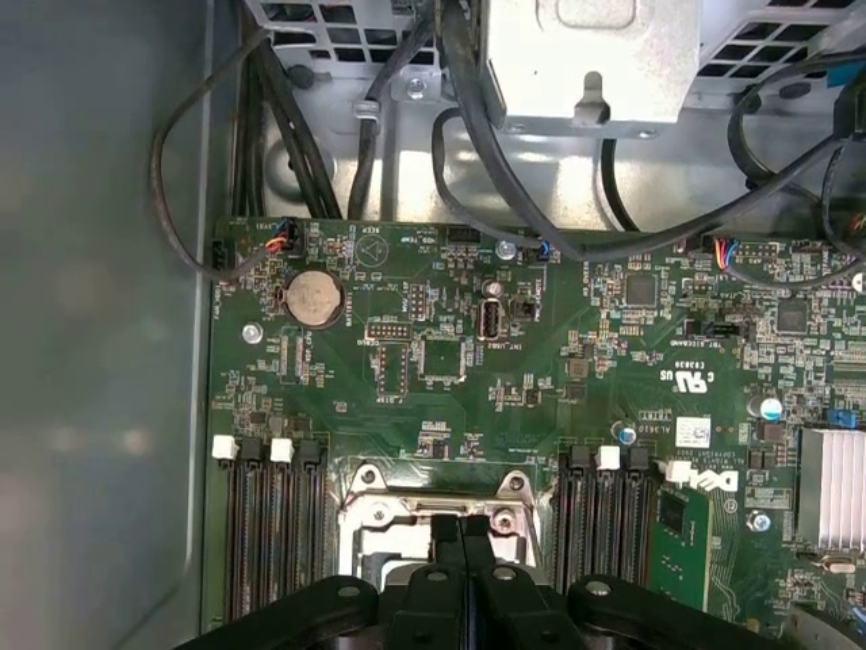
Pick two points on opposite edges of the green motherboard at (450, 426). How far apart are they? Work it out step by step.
Real span ≈ 22.5 cm
Edges: (208, 423), (801, 431)
Apparent span = √((801 - 208)² + (431 - 423)²) = 593 px
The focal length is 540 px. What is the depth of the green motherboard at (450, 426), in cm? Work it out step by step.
Depth = focal length · real span / apparent span = 540 · 22.5 / 593 = 20.5 cm
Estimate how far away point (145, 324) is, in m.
0.16
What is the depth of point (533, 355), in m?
0.20
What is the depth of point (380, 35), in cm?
18.8
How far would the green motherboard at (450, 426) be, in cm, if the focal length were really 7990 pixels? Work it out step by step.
Depth = focal length · real span / apparent span = 7990 · 22.5 / 593 = 303.2 cm
